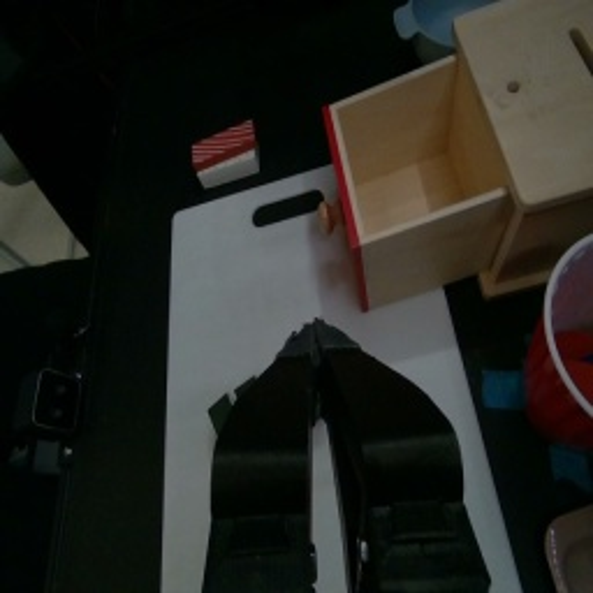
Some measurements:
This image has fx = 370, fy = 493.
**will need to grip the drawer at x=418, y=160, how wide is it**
12.0 centimetres

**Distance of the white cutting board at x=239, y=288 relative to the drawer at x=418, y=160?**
21.3 centimetres

